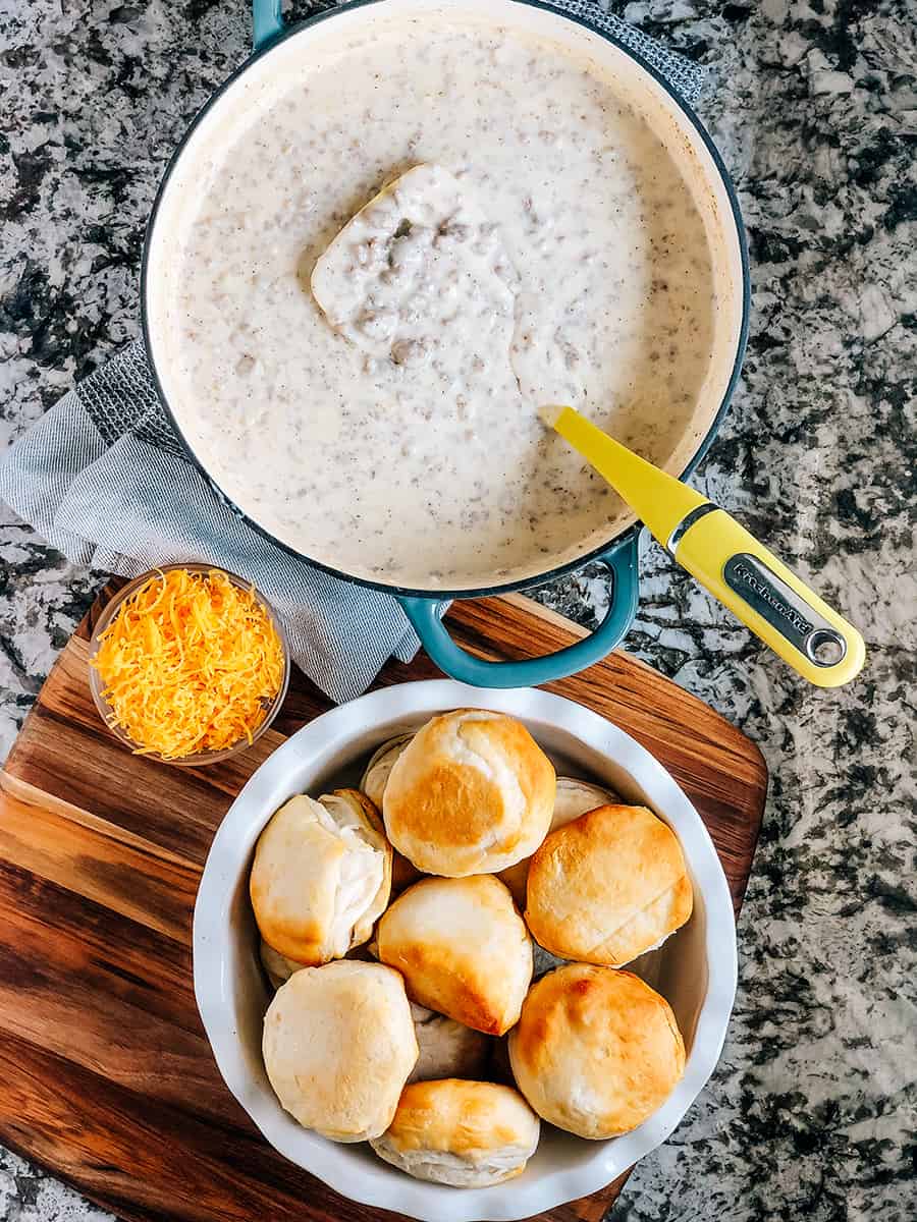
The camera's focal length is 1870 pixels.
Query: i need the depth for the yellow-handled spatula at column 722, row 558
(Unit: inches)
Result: 31.0 in
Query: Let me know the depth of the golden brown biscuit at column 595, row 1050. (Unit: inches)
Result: 34.2 in
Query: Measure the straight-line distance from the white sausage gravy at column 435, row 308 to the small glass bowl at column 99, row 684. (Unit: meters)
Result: 0.260 m
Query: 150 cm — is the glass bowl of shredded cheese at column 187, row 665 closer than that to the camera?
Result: yes
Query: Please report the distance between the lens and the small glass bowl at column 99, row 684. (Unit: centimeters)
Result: 95.1 cm
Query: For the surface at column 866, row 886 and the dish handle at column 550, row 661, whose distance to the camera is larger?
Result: the surface at column 866, row 886
